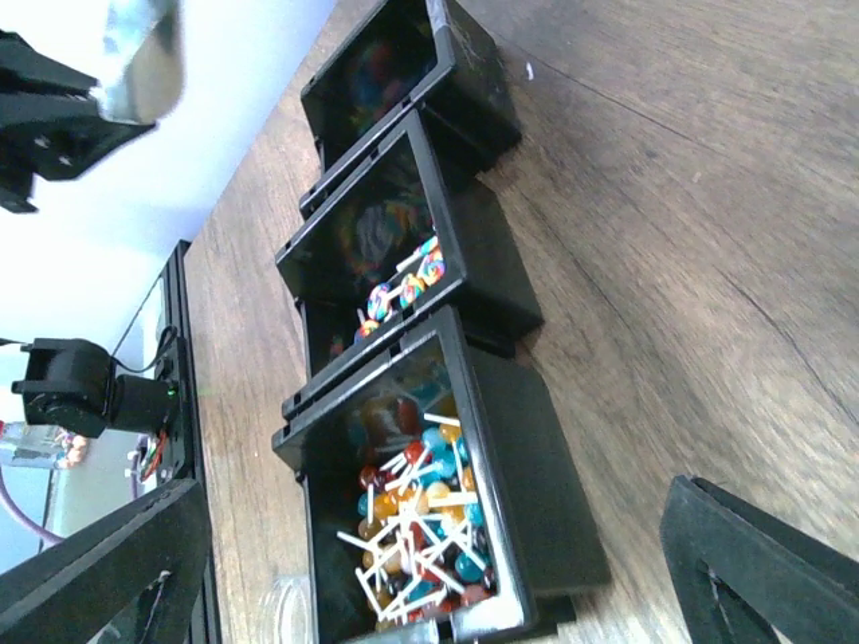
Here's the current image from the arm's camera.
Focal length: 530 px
Question: To get the tool pointing straight at the black tray located at (439,61), which way do I go and by how much? Roughly is fine.
Answer: right 0 inches and up 3 inches

Question: What's the approach distance from the fingertips to the black tray located at (439,61)? Roughly is fine.
Answer: 9 inches

